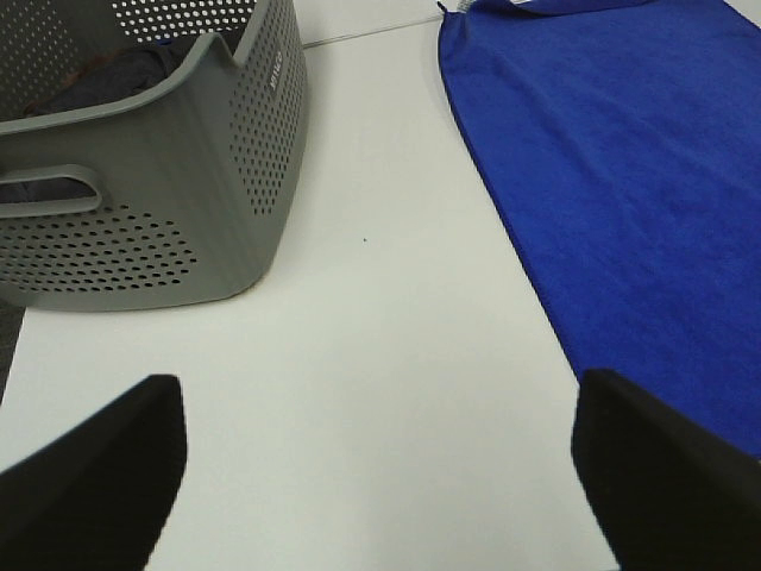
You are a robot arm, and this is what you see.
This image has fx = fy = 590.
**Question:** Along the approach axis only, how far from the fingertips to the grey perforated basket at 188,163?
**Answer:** 10.0 in

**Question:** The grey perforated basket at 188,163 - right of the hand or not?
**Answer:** no

